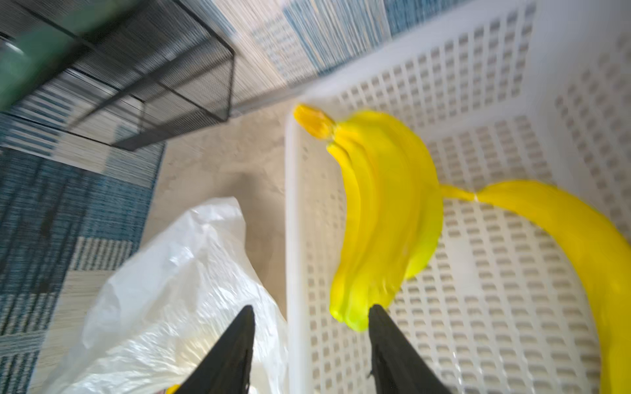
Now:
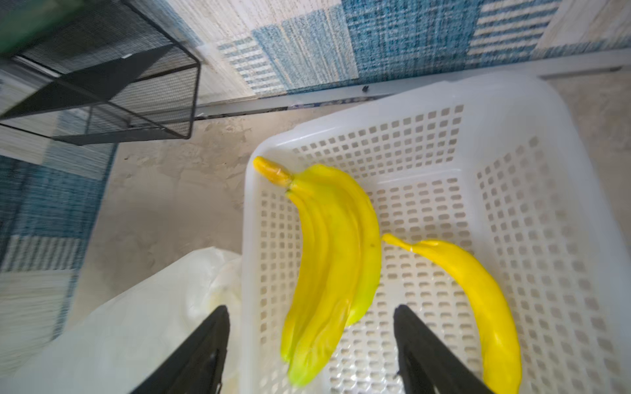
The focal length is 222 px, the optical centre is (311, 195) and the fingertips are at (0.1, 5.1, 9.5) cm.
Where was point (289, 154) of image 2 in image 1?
[330, 105]
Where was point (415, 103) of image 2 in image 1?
[473, 13]
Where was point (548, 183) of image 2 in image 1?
out of view
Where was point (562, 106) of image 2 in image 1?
out of view
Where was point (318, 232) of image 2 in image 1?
[365, 181]
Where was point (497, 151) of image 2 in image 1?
[583, 59]
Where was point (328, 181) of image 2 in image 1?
[375, 123]
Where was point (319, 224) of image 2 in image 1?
[366, 172]
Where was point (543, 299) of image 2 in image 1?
out of view
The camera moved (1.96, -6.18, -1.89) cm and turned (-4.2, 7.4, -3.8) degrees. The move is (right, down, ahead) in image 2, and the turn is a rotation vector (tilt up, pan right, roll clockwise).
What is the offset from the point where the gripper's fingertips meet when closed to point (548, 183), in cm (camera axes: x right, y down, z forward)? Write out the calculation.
Match in image 1: out of view, so can't triangulate
Depth ≈ 16.7 cm
Right of the camera = (x − centre x) × depth / focal length = (548 − 311) × 16.7 / 222 = 17.8 cm
Down from the camera = (y − centre y) × depth / focal length = (183 − 195) × 16.7 / 222 = -0.9 cm
From the fingertips = (right, down, depth) − fingertips = (17.8, -0.9, 16.7) − (0.1, 5.1, 9.5) = (17.7, -6.0, 7.2) cm
Between the fingers? no
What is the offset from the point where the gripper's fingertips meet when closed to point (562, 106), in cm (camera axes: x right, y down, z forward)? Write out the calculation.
Match in image 1: out of view, so can't triangulate
Depth ≈ 16.3 cm
Right of the camera ≈ 18.5 cm
Down from the camera ≈ -6.1 cm
From the fingertips = (right, down, depth) − fingertips = (18.5, -6.1, 16.3) − (0.1, 5.1, 9.5) = (18.4, -11.2, 6.8) cm
Between the fingers? no
